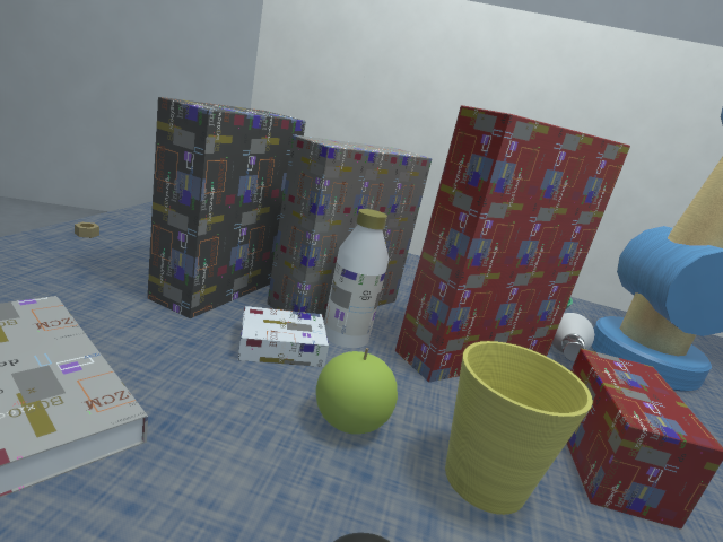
| the box at (x=282, y=337) camera distance | 43.8 cm |
| Euclidean the bottle at (x=357, y=281)–the box at (x=282, y=337) | 9.3 cm |
| larger camera distance the spot at pixel (x=374, y=499) or the bottle at (x=357, y=281) | the bottle at (x=357, y=281) |
